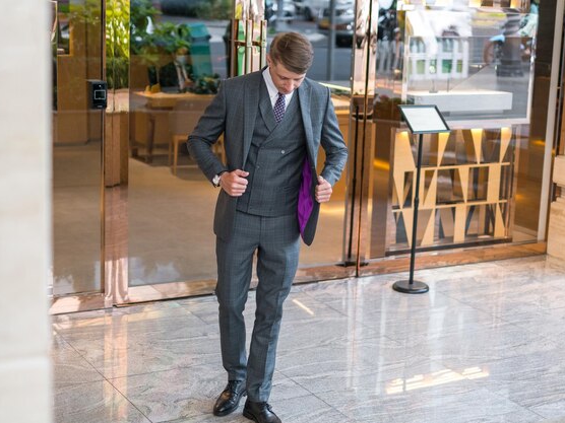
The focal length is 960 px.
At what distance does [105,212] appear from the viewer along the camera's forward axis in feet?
19.8

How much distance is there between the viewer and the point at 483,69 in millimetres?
7336

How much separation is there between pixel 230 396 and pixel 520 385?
1.57 meters

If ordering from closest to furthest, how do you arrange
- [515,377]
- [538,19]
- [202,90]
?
1. [515,377]
2. [202,90]
3. [538,19]

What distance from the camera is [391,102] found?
6.97m

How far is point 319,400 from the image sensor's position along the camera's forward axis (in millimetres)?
4720

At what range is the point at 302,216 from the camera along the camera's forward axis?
423cm

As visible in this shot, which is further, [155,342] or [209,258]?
[209,258]

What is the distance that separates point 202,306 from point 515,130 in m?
3.06

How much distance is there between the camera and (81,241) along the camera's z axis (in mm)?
6010

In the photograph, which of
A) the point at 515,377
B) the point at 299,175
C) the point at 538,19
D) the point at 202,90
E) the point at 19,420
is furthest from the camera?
the point at 538,19

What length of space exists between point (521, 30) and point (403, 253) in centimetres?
196

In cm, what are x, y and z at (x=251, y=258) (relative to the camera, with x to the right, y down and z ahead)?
(-14, 21, 436)

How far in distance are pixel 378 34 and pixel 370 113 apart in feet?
1.82

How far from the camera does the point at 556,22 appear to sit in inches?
299

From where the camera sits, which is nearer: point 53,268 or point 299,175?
point 299,175

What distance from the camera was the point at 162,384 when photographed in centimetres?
485

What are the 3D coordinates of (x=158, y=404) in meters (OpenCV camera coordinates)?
(-0.60, 0.93, 4.61)

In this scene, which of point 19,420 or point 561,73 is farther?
point 561,73

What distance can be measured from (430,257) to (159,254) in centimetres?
227

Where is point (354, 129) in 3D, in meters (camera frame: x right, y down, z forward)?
(0.52, -0.59, 6.91)

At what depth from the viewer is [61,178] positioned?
584 centimetres

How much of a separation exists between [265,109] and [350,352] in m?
1.84
